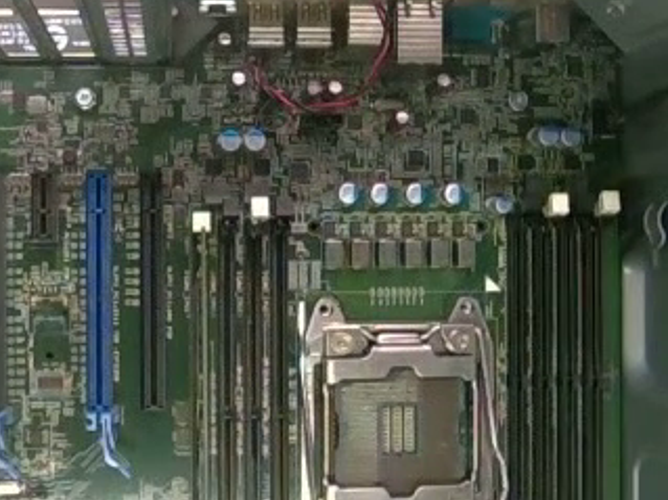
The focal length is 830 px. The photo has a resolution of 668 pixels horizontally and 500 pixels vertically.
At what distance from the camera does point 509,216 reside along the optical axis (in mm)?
343

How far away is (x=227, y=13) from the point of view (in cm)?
29.9

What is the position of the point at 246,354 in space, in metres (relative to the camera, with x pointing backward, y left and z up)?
(-0.321, 0.035, -0.041)

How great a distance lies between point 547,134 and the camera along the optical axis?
341 millimetres

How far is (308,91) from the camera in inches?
12.48

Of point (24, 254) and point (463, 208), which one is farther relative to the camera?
point (463, 208)

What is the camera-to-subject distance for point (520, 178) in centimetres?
34.6

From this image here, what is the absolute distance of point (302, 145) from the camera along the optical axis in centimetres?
32.8

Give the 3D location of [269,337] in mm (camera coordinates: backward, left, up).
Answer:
(-324, 26, -35)

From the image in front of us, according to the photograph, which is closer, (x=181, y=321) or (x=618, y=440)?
(x=181, y=321)

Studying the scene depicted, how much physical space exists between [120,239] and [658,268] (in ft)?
0.68

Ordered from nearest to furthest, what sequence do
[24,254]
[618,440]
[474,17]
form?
[24,254] → [474,17] → [618,440]

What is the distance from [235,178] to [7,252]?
9.3 cm

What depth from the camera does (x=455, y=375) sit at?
0.33m

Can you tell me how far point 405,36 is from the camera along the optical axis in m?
0.31

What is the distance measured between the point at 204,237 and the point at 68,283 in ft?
0.19

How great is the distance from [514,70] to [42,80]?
18.8cm
